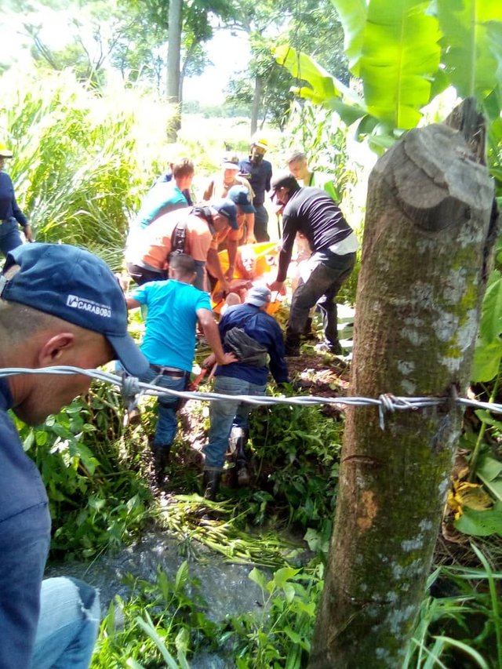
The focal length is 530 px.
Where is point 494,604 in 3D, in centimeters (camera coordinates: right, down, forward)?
(103, 114, 222)

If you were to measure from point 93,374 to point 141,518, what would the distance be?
7.40 feet

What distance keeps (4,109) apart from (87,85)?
7.78ft

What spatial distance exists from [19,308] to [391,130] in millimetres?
1133

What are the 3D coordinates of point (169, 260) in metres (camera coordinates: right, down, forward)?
(-0.60, -0.55, 3.89)

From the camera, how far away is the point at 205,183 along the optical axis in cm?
666

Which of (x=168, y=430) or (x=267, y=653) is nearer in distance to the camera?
(x=267, y=653)

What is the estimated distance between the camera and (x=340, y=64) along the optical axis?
21.2 metres

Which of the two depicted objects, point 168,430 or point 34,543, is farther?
point 168,430

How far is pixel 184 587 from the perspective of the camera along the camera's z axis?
2754 millimetres

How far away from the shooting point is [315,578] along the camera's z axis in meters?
2.43

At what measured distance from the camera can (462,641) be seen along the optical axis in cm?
228

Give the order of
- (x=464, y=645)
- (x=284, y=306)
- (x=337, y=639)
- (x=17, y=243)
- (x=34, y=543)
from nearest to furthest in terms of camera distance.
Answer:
(x=34, y=543) → (x=337, y=639) → (x=464, y=645) → (x=17, y=243) → (x=284, y=306)

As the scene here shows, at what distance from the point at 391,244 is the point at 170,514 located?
2.65 m

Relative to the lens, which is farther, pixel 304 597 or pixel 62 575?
pixel 62 575

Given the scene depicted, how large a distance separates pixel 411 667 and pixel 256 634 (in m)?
0.64

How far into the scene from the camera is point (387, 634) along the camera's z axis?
1442mm

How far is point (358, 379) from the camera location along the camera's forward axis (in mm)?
1283

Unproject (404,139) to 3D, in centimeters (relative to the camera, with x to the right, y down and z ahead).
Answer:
(32, -41, 110)

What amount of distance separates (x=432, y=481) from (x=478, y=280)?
49 centimetres

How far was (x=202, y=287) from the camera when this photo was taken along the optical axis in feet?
14.4

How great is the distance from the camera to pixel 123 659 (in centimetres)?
208

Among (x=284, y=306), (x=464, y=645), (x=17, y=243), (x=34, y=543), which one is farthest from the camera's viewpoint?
(x=284, y=306)
